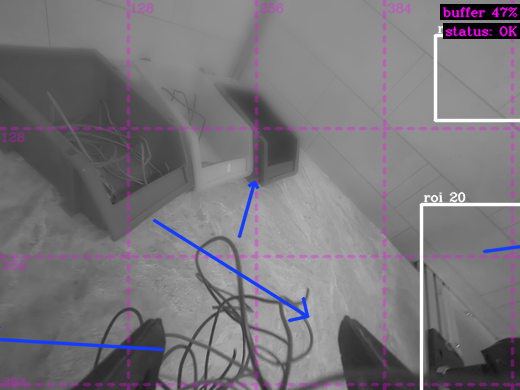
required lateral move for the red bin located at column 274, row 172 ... Right.
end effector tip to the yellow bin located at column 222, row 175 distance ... 9.3 inches.
